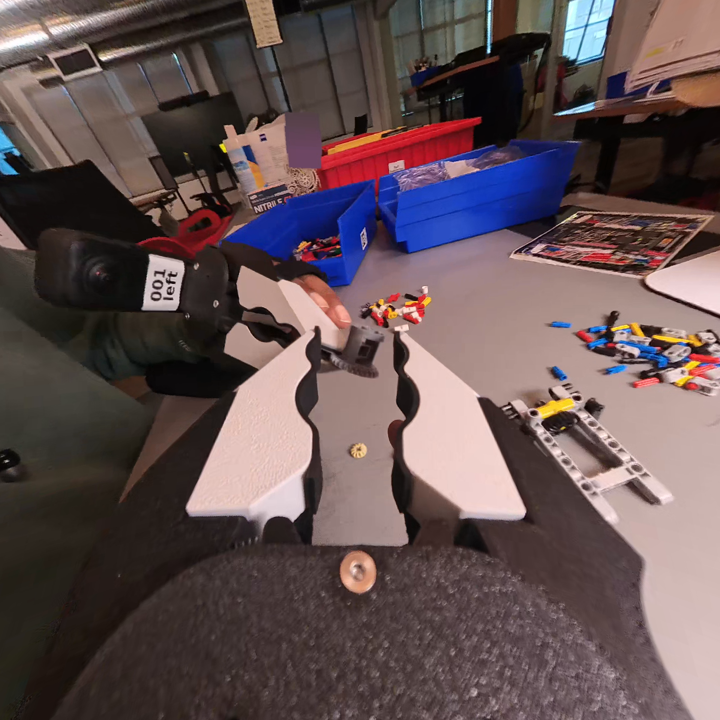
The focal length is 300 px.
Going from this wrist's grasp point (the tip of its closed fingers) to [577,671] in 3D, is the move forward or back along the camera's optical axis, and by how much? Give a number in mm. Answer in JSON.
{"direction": "back", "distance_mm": 113}

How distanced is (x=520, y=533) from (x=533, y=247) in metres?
0.486

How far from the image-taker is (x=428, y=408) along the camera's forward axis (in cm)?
8.9

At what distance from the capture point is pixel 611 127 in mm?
1606

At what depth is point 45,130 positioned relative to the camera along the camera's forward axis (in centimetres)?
489.7

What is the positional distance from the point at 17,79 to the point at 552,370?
789.3cm

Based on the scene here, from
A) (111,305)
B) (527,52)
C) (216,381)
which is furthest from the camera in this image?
(527,52)

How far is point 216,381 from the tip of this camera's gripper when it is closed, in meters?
0.249

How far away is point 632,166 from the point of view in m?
2.406

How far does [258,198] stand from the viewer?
97.8 cm

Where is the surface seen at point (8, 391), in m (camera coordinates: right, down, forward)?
(-0.247, 0.022, 0.213)

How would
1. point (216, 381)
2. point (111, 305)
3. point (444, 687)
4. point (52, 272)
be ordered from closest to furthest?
point (444, 687), point (52, 272), point (111, 305), point (216, 381)

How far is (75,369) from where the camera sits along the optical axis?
0.909 ft

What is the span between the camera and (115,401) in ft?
0.991

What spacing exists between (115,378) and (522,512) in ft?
1.519

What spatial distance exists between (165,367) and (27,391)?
0.158 metres

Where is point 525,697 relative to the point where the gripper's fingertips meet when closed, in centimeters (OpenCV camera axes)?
(2.1, 5.7, -11.5)

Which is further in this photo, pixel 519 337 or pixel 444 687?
pixel 519 337

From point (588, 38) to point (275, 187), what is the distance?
20.497ft

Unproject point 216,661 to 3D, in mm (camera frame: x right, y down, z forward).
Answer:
(-19, 40, 41)

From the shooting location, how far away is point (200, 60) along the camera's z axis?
4994 millimetres

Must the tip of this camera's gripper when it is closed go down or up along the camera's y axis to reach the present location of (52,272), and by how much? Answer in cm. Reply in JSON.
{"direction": "up", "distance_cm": 3.3}

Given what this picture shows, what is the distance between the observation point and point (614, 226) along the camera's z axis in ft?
1.443

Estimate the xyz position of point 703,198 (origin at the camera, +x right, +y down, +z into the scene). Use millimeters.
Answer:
(1676, -787, 1473)

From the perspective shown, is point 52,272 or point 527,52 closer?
point 52,272

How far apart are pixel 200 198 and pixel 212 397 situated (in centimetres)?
457.4

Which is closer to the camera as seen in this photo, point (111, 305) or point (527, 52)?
point (111, 305)
